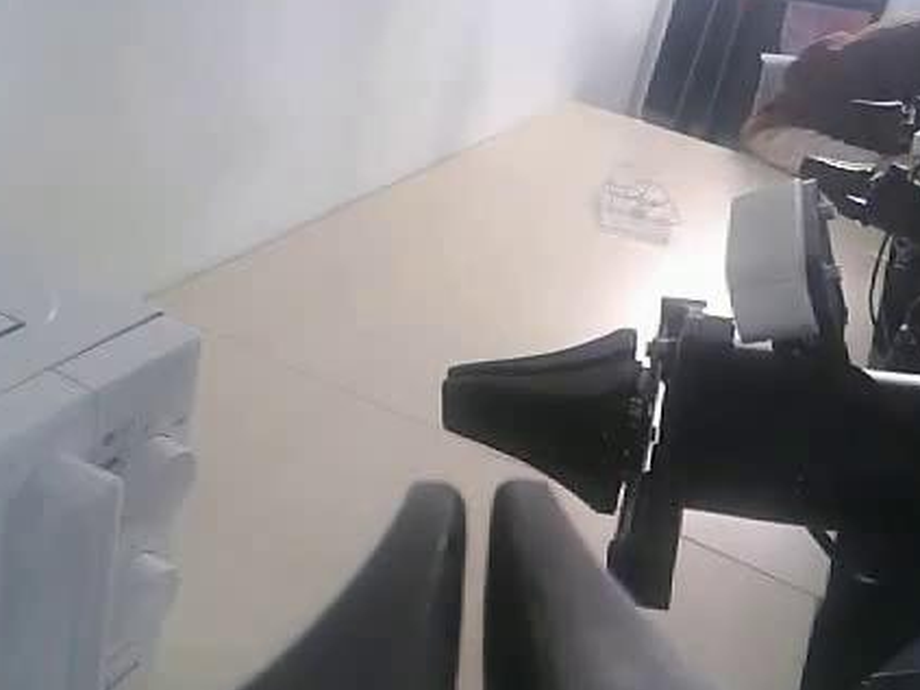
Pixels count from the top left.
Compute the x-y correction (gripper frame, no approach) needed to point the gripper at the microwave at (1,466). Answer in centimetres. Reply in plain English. Aligning the claw with the microwave at (1,466) in the gripper's own frame takes 20.7 centimetres to the left and 14.8 centimetres down.
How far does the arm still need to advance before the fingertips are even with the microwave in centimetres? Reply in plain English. The remaining forward travel before the fingers are even with the microwave is 29.9 centimetres.
